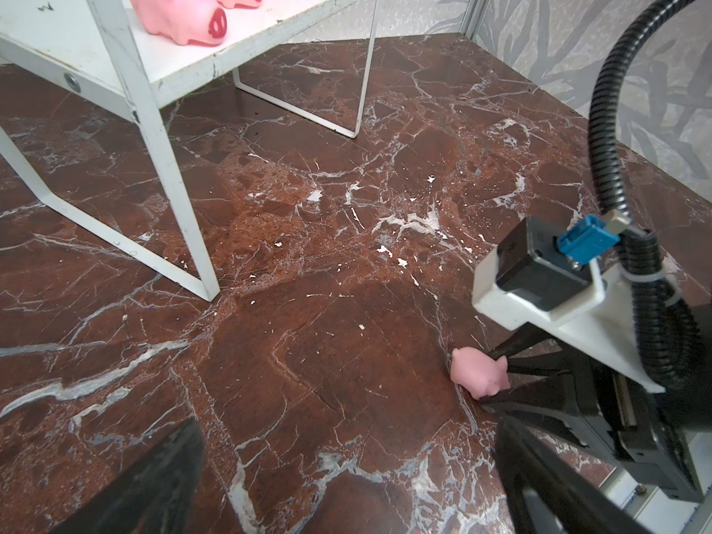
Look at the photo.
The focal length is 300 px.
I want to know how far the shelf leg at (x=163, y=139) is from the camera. ~5.7 inches.
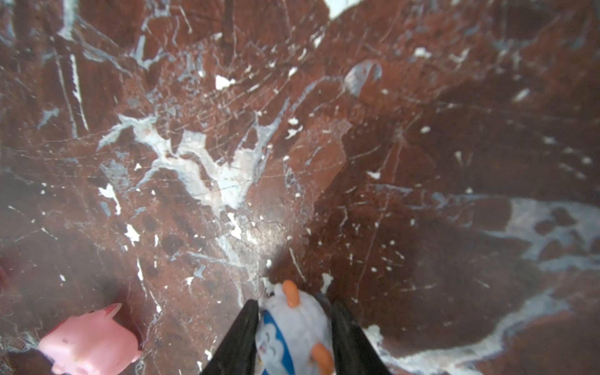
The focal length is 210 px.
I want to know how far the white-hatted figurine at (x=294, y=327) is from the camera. ~2.9 inches.
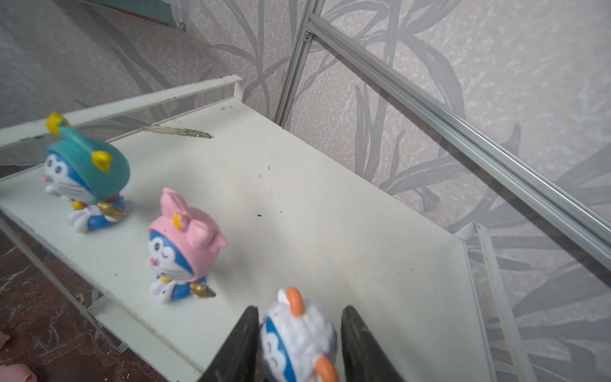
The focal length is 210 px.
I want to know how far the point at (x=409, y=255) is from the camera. ~7.0 inches.
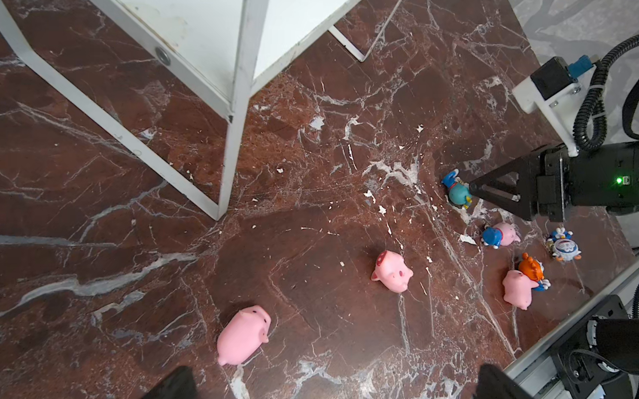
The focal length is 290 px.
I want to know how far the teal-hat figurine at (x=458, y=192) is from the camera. ~14.8 inches.
